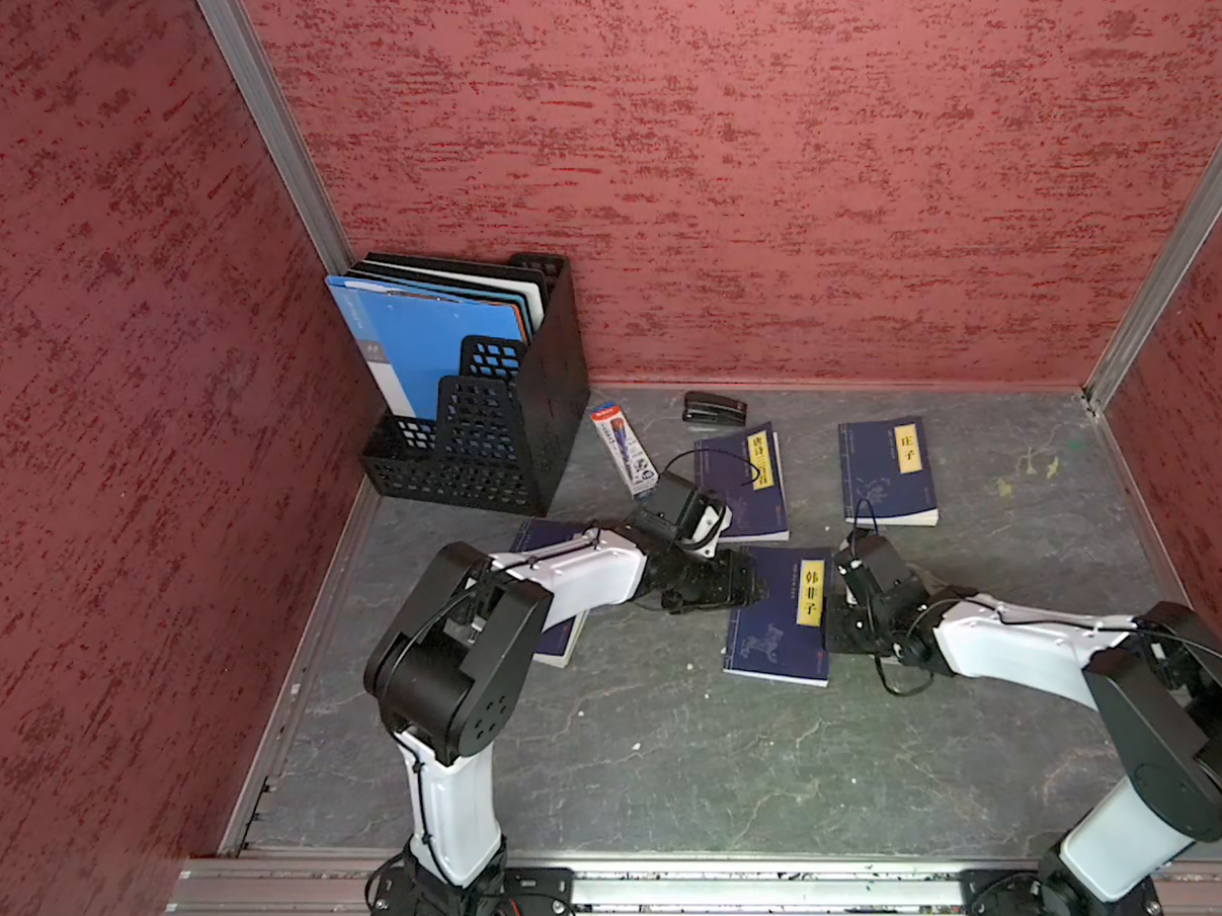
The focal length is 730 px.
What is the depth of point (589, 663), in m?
0.929
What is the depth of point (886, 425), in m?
1.183
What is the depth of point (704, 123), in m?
0.910
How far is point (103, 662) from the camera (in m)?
0.674
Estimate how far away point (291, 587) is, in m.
0.974
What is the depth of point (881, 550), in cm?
75.2
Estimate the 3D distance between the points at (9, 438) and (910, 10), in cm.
94.0
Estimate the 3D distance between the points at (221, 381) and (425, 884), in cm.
58.3
